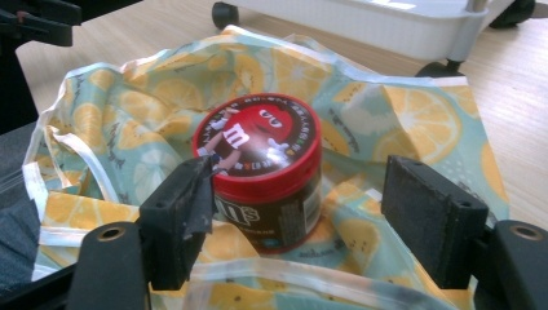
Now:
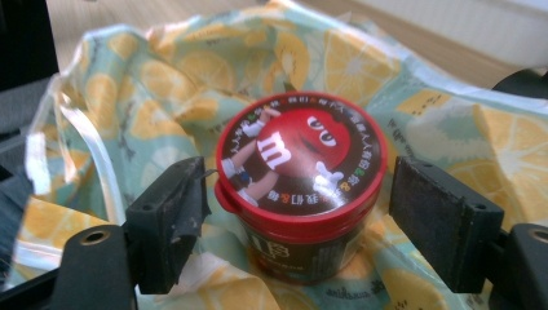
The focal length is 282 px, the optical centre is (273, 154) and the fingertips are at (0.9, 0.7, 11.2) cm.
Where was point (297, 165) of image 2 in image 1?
[254, 143]
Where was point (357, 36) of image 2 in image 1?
[295, 49]
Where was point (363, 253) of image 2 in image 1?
[326, 221]
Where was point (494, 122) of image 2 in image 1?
[393, 95]
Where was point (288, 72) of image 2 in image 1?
[248, 87]
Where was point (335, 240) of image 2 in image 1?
[291, 197]
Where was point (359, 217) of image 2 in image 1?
[306, 176]
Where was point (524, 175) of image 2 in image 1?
[416, 127]
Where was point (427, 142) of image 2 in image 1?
[358, 121]
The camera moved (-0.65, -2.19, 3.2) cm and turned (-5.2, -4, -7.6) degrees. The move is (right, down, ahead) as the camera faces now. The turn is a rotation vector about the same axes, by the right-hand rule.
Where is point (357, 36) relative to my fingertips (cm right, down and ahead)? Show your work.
Same point in image 1: (295, 49)
Lens distortion: small
Corrected for the turn = (295, 49) rotated by (5.2, 4, 7.6) degrees = (332, 23)
Parallax in x = 332 − 357 = -25 px
Pixels from centre = 332 − 273 = 59 px
Depth = (focal length × move right − pixels from centre × move ahead) ÷ parallax = (282 × (-0.65) − 59 × 3.2) ÷ (-25) = (-183.3 − 188.8) ÷ (-25) = -372.1 ÷ (-25) = 14.9 cm
Right of the camera = (x − centre x) × depth ÷ focal length = (357 − 273) × 14.9 ÷ 282 = 4.4 cm
Down from the camera = (y − centre y) × depth ÷ focal length = (36 − 154) × 14.9 ÷ 282 = -6.2 cm
From the fingertips = (right, down, depth) − fingertips = (4.4, -6.2, 14.9) − (0.9, 0.7, 11.2) = (3.5, -6.9, 3.7) cm
Is that point where the fingertips would close? no
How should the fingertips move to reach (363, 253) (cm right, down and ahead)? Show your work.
Same point in image 1: (326, 221)
Lens distortion: small
Corrected for the turn = (326, 221) rotated by (5.2, 4, 7.6) degrees = (338, 203)
Parallax in y = 203 − 253 = -50 px
Pixels from centre = 203 − 154 = 49 px
Depth = (focal length × move down − pixels from centre × move ahead) ÷ parallax = (282 × (-2.19) − 49 × 3.2) ÷ (-50) = (-617.58 − 156.8) ÷ (-50) = -774.38 ÷ (-50) = 15.5 cm
Right of the camera = (x − centre x) × depth ÷ focal length = (363 − 273) × 15.5 ÷ 282 = 4.9 cm
Down from the camera = (y − centre y) × depth ÷ focal length = (253 − 154) × 15.5 ÷ 282 = 5.4 cm
From the fingertips = (right, down, depth) − fingertips = (4.9, 5.4, 15.5) − (0.9, 0.7, 11.2) = (4.0, 4.7, 4.3) cm
Is that point where the fingertips would close? no
